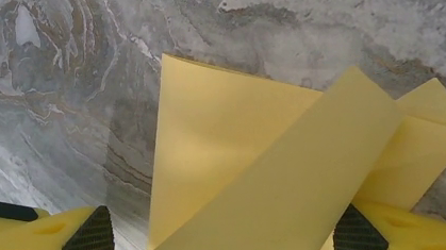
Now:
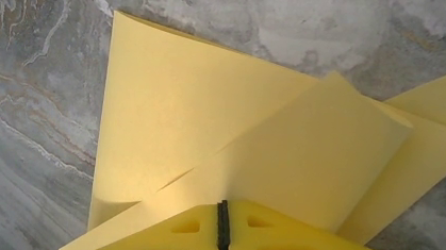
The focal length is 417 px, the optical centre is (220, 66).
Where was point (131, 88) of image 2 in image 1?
[170, 116]
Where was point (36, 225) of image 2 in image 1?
hidden
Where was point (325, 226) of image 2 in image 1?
moved
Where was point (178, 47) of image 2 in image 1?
[203, 80]
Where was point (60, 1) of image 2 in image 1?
[111, 47]
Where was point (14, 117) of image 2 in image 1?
[82, 144]
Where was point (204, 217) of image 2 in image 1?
moved
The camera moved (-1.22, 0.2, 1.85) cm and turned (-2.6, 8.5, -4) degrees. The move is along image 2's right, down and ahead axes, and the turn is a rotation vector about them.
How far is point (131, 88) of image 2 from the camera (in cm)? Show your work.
Match in image 1: (170, 116)
Lens distortion: small
Without the rotation = (170, 116) rotated by (2.6, -8.5, 4) degrees = (103, 92)
Parallax in x = 103 - 131 = -28 px
Pixels from centre = 103 - 220 = -117 px
Depth = (focal length * move right - pixels from centre * move ahead) / parallax = (417 * (-1.22) - (-117) * 1.85) / (-28) = (-508.74 - (-216.45)) / (-28) = -292.29 / (-28) = 10.4 cm
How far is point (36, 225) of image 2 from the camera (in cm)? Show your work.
Match in image 1: hidden, so can't triangulate
Depth ~ 14.0 cm
